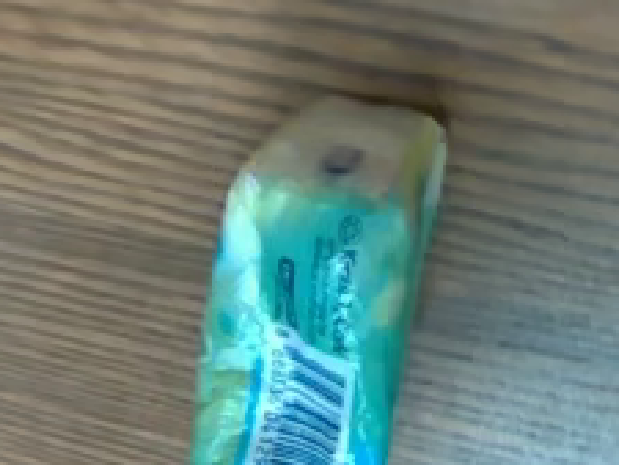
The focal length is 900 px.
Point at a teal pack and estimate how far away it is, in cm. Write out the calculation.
Pixel: (328, 213)
Opposite edges: (205, 324), (402, 362)
Apparent size = √((402 - 205)² + (362 - 324)²) = 201 px
Real size ≈ 3.1 cm
Distance = focal length · real size / apparent size = 900 · 3.1 / 201 = 13.9 cm
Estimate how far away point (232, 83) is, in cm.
18.2
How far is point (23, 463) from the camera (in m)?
0.23
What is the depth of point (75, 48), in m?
0.19
